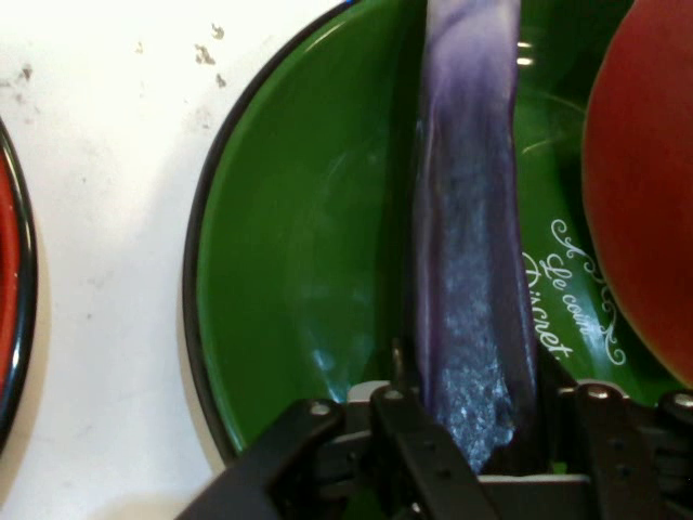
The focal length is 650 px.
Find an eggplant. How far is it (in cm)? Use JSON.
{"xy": [472, 322], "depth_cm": 16.6}
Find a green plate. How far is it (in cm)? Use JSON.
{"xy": [299, 228], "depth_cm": 21.9}
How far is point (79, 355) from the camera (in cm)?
20.8
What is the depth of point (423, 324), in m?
0.168
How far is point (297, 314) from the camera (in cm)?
21.2
